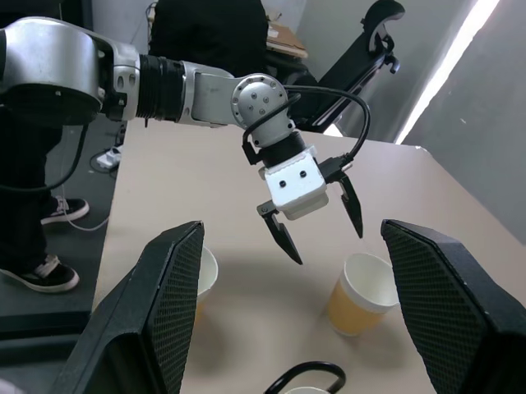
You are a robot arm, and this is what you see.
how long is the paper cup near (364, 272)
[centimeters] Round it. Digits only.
10
